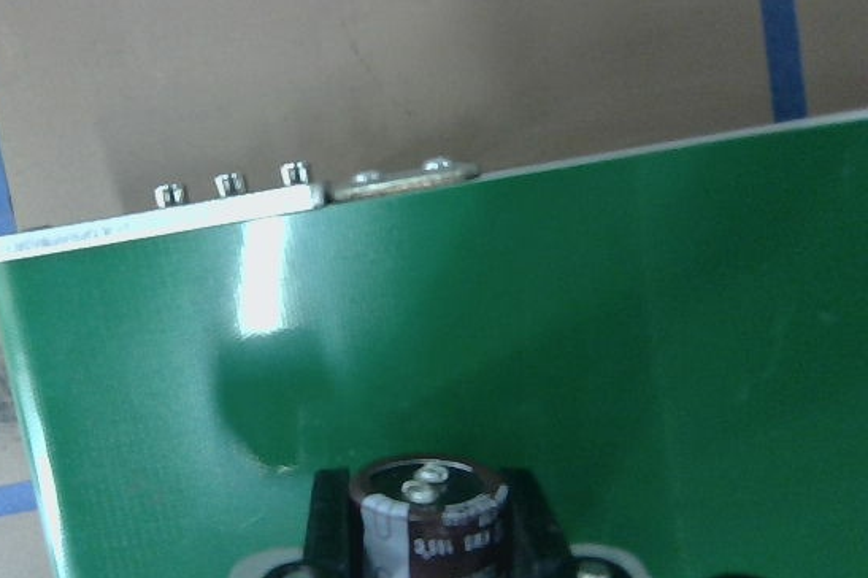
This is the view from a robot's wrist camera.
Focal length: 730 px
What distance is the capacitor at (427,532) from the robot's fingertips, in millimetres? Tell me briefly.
I estimate 30 mm.

